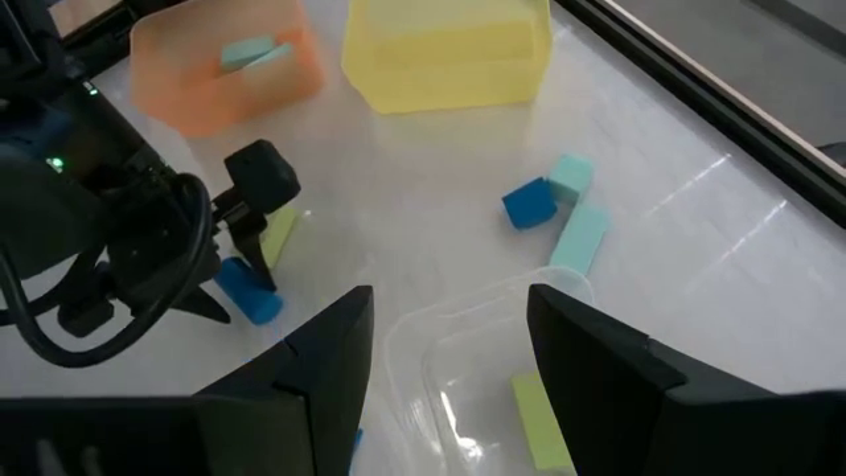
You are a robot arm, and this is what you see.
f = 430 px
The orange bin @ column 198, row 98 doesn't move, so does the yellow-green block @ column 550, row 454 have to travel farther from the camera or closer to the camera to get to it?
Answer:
farther
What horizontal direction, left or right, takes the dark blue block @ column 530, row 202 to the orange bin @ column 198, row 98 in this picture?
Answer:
left
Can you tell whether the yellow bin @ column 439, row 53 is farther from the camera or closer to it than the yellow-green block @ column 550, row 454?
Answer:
farther
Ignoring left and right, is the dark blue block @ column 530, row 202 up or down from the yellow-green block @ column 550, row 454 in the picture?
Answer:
up
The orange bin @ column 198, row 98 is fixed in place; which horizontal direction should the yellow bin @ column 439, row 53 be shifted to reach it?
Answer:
left
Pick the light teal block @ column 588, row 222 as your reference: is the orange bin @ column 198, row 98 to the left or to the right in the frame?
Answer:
left
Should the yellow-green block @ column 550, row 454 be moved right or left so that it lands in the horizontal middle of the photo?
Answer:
left
